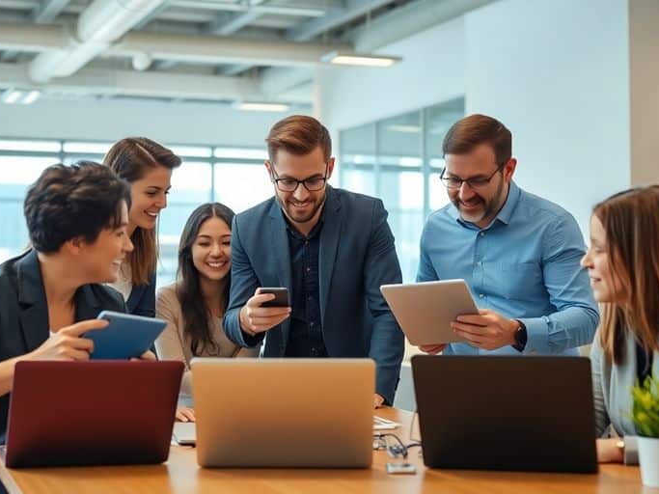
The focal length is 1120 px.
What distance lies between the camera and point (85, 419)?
2.38 meters

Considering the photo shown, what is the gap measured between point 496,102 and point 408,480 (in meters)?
7.16

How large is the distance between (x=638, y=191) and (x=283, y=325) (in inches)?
57.4

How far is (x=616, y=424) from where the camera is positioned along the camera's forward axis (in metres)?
2.72

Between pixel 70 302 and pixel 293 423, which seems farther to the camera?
pixel 70 302

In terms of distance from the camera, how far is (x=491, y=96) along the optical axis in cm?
924

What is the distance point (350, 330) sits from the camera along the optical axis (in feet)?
12.0

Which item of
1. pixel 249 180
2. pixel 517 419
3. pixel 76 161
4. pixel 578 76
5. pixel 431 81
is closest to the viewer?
pixel 517 419

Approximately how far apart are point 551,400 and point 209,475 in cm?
73

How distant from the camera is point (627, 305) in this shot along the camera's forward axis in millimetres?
2542

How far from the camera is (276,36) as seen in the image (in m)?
12.3

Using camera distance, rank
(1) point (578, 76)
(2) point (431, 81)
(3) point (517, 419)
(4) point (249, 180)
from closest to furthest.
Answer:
(3) point (517, 419) → (1) point (578, 76) → (2) point (431, 81) → (4) point (249, 180)

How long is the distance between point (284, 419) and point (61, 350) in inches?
19.7

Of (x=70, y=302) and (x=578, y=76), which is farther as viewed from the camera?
(x=578, y=76)

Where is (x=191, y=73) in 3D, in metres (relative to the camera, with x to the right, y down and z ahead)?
(-1.77, -2.22, 14.30)

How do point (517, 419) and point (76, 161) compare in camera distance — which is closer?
point (517, 419)

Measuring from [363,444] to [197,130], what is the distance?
13534 millimetres

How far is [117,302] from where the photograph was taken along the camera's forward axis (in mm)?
3020

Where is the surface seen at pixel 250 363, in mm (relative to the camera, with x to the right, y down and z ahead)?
(-166, 243, 2336)

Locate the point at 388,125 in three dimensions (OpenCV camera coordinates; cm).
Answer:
(61, -125, 1158)

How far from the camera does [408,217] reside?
1130 cm

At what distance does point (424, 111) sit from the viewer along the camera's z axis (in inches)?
427

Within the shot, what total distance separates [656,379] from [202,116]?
13814 millimetres
